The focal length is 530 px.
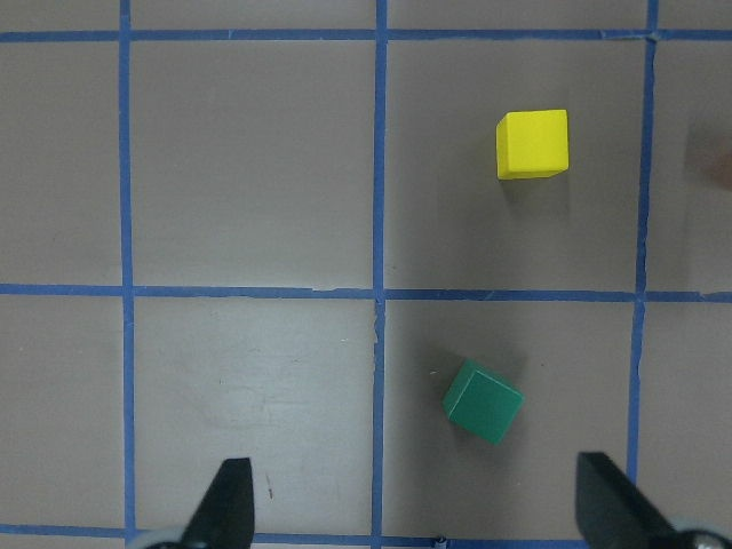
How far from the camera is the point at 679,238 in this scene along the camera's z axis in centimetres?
48.4

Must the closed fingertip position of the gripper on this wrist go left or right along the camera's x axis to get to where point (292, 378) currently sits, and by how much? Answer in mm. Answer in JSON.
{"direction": "left", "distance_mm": 87}

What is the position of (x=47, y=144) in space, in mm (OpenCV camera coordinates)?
(-307, -122, 500)

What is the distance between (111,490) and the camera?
1.694 feet

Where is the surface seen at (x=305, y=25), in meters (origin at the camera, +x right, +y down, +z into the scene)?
(-0.060, -0.228, 0.487)

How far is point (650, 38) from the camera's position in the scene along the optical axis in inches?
18.77

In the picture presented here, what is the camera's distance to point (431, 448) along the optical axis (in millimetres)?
503

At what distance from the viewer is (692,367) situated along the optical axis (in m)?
0.49

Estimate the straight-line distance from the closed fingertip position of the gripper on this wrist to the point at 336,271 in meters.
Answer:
0.35

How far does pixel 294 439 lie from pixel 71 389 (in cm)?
22.2

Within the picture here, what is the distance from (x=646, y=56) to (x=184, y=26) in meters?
0.42

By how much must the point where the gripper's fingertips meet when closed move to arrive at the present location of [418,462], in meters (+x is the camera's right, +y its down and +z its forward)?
(0.033, 0.122, 0.344)

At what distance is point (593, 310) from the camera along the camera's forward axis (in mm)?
491

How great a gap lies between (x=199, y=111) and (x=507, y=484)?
45.6 centimetres

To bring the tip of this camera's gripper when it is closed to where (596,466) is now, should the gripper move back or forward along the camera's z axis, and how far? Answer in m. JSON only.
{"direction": "back", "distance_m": 0.026}

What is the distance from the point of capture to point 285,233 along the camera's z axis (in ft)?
1.63

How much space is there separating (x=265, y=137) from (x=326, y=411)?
10.40 inches

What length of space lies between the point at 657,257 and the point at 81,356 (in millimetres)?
551

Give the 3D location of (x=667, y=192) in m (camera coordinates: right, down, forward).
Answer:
(0.271, -0.074, 0.483)

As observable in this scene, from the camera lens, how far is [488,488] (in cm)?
50.3

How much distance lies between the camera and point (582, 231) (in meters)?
0.49

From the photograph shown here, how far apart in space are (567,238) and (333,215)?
218mm
